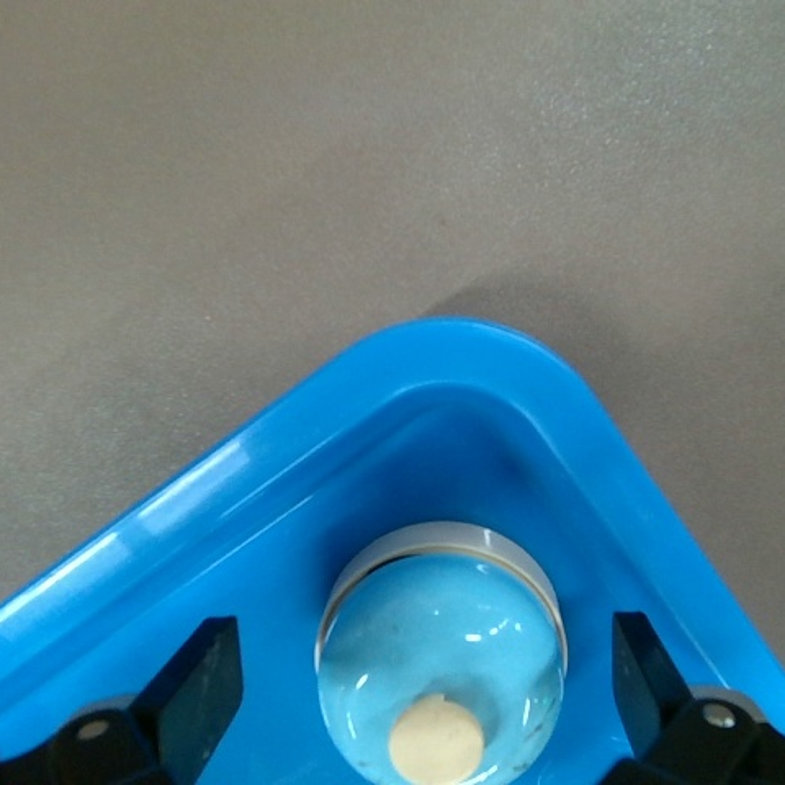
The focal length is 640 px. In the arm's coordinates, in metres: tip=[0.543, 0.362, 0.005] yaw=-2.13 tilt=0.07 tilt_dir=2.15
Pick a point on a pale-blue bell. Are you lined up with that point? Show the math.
Pale-blue bell: pixel (440, 646)
Spot straight below the gripper: (426, 625)
Error right in the picture ~ 0.006 m
Error up in the picture ~ 0.008 m (as if seen from straight overhead; perspective puts the point's pixel below the landing spot)
Picture right, in the arm's axes = (cos(yaw), sin(yaw)) = (cos(-2.13), sin(-2.13)) = (-0.531, -0.848)
Picture up, in the arm's axes = (-sin(yaw), cos(yaw)) = (0.848, -0.531)
Move = error right * picture right + error up * picture up = 0.006 * (-0.531, -0.848) + 0.008 * (0.848, -0.531) = (0.004, -0.009) m
Target = tip + move = (0.543, 0.362) + (0.004, -0.009) = (0.547, 0.353) m
Distance to move = sqrt(0.004**2 + (-0.009)**2) = 0.010 m
Lined up (within 0.02 m)? 0.010 < 0.02, so yes
